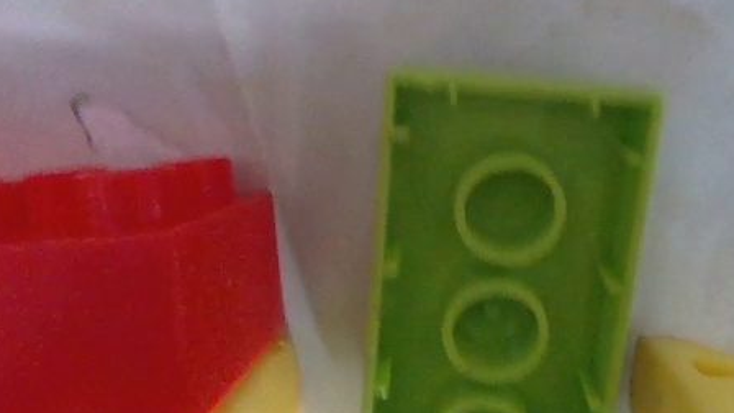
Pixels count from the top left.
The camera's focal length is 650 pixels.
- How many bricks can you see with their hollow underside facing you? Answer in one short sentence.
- You can see one brick with its hollow underside facing you.
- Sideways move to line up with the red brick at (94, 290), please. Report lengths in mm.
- I'd say 33 millimeters left.
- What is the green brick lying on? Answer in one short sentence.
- The green brick is lying on a whitish surface.
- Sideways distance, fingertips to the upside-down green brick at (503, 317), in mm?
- For the upside-down green brick at (503, 317): 5 millimeters right.
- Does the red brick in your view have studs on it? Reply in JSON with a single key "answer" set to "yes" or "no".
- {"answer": "yes"}
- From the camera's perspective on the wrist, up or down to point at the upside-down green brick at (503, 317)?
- Direction: up.
